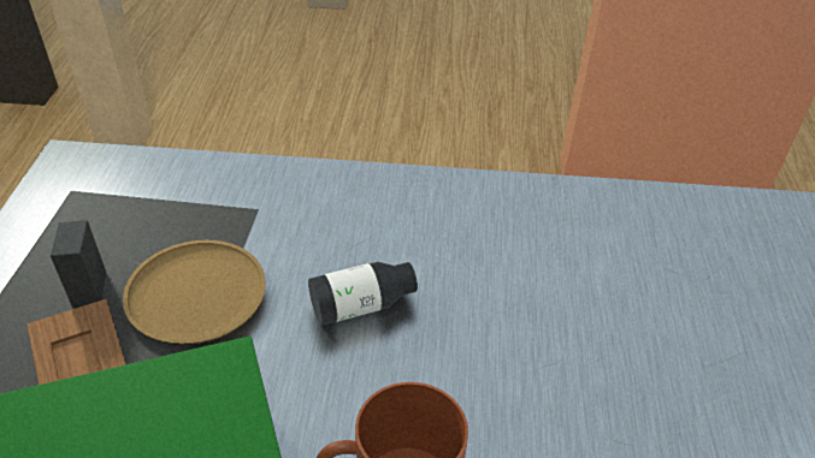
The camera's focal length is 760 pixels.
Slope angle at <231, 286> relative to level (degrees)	0°
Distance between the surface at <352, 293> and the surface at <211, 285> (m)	0.151 m
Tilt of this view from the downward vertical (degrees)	48°
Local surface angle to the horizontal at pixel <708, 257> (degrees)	0°
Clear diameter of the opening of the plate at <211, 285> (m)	0.127 m
